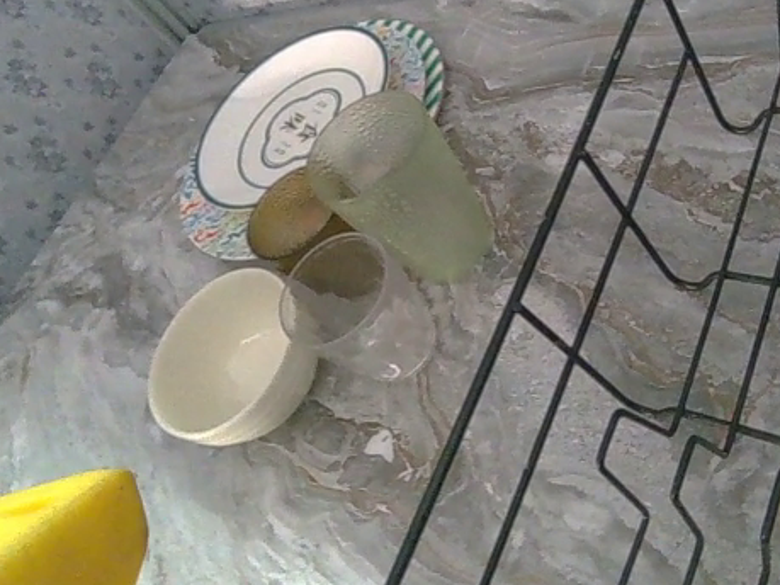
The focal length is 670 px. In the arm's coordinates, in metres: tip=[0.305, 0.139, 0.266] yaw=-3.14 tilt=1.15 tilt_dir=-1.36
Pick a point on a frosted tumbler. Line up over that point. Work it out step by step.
Frosted tumbler: pixel (384, 169)
Where the gripper would land: below the picture
Offset right in the picture: about -0.106 m
Offset up in the picture: about 0.223 m
Picture right, in the arm's axes = (cos(yaw), sin(yaw)) = (cos(-3.14), sin(-3.14)) = (-1.000, -0.002)
Picture up, in the arm's axes = (-sin(yaw), cos(yaw)) = (0.002, -1.000)
Move = offset right * picture right + offset up * picture up = -0.106 * (-1.000, -0.002) + 0.223 * (0.002, -1.000) = (0.106, -0.223) m
New position = tip + move = (0.305, 0.139) + (0.106, -0.223) = (0.411, -0.084) m
Length of the move = sqrt(0.106^2 + (-0.223)^2) = 0.247 m
Lined up already (within 0.02 m)? 0.247 >= 0.02, so no
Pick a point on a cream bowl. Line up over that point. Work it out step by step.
Cream bowl: pixel (230, 376)
Where the gripper would land: below the picture
Offset right in the picture: about -0.284 m
Offset up in the picture: about 0.183 m
Picture right, in the arm's axes = (cos(yaw), sin(yaw)) = (cos(-3.14), sin(-3.14)) = (-1.000, -0.002)
Picture up, in the arm's axes = (-sin(yaw), cos(yaw)) = (0.002, -1.000)
Move = offset right * picture right + offset up * picture up = -0.284 * (-1.000, -0.002) + 0.183 * (0.002, -1.000) = (0.284, -0.182) m
New position = tip + move = (0.305, 0.139) + (0.284, -0.182) = (0.589, -0.043) m
Length of the move = sqrt(0.284^2 + (-0.182)^2) = 0.337 m
Lined up already (within 0.02 m)? 0.337 >= 0.02, so no
